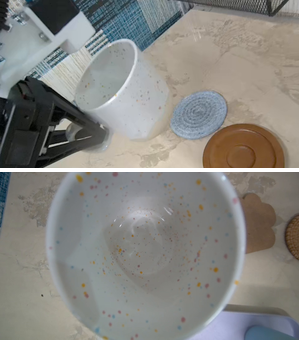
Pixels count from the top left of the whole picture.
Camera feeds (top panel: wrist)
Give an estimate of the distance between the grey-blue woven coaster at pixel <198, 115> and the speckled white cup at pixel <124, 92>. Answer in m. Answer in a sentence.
The grey-blue woven coaster at pixel <198, 115> and the speckled white cup at pixel <124, 92> sit about 0.212 metres from each other.
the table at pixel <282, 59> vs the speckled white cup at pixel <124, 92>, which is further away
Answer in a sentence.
Of the table at pixel <282, 59> and the speckled white cup at pixel <124, 92>, the more remote from the camera is the table.
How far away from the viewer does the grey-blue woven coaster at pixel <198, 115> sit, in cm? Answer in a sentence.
The range from the camera to the grey-blue woven coaster at pixel <198, 115> is 37.9 centimetres.
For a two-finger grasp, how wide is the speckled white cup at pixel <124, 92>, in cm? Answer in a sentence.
The real width of the speckled white cup at pixel <124, 92> is roughly 8.1 centimetres.
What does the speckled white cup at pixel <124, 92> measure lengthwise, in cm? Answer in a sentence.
End to end, the speckled white cup at pixel <124, 92> spans about 11.8 centimetres.
